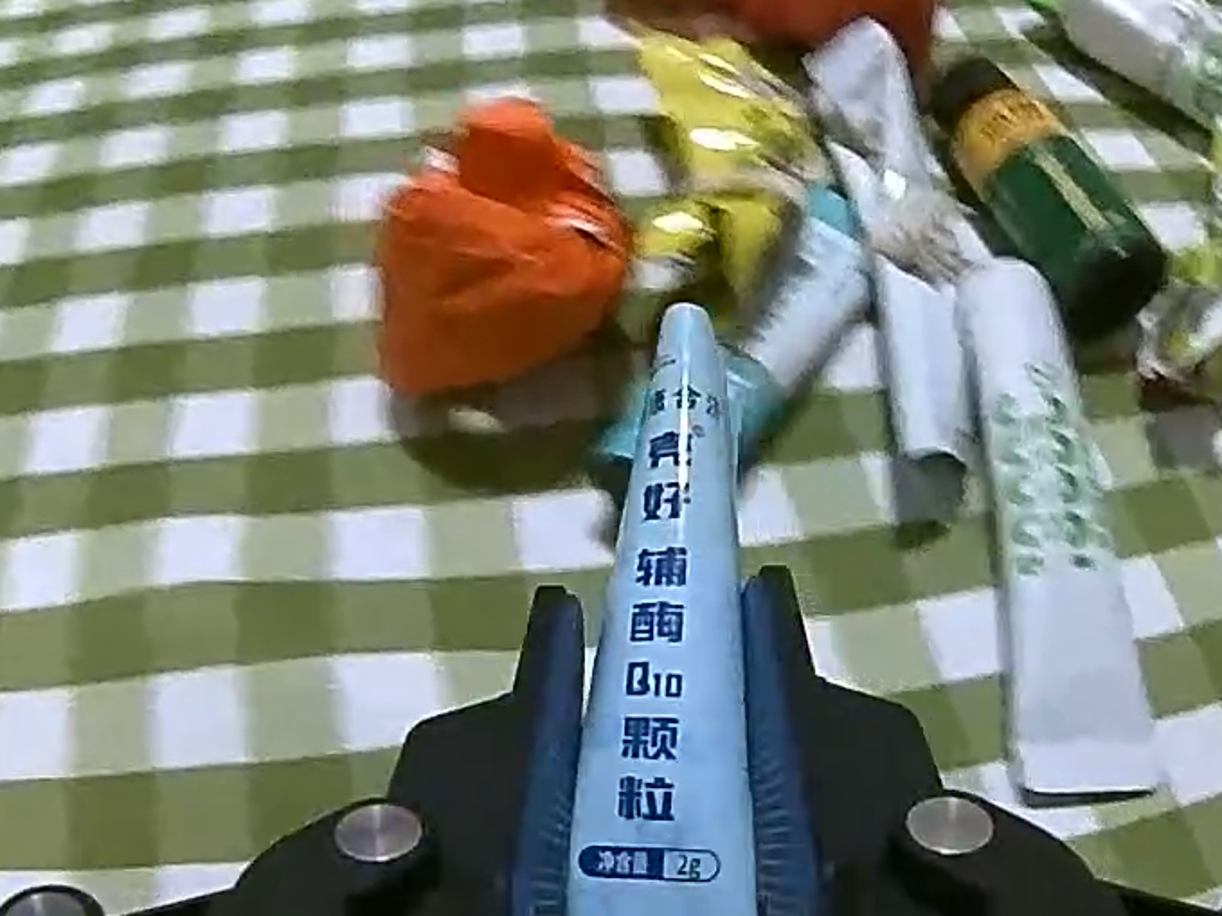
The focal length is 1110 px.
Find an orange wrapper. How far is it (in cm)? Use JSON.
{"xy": [490, 272], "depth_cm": 16.1}
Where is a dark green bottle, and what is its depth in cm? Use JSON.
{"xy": [1048, 200], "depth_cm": 19.9}
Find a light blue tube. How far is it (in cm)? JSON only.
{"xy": [666, 668], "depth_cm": 10.3}
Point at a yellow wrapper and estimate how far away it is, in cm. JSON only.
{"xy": [724, 146], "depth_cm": 20.7}
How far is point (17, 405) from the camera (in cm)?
18.1
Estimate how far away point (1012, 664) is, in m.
0.152
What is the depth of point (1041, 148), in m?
0.207
